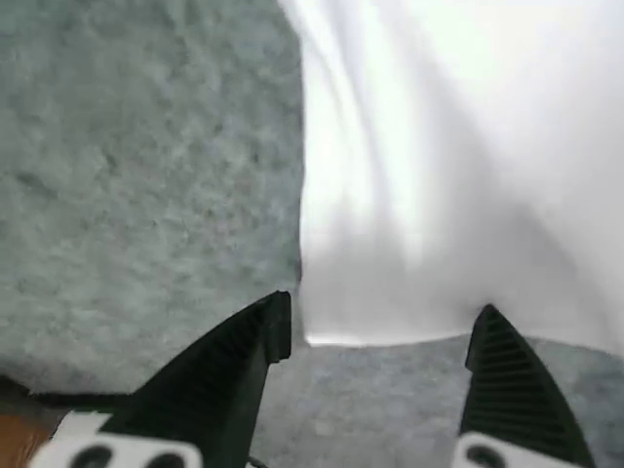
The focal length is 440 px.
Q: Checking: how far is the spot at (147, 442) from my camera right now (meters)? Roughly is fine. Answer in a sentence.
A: The depth of the spot at (147, 442) is 0.07 meters.
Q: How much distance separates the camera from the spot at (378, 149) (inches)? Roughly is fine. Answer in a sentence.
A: The camera sees the spot at (378, 149) at a depth of 4 inches.
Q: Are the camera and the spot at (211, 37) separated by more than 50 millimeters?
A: Yes
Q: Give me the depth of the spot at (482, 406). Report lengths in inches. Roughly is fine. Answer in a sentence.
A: Measured from the camera, the spot at (482, 406) is 3 inches away.
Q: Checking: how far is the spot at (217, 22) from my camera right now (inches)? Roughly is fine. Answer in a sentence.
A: The camera sees the spot at (217, 22) at a depth of 3 inches.
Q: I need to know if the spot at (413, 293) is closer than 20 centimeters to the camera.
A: Yes
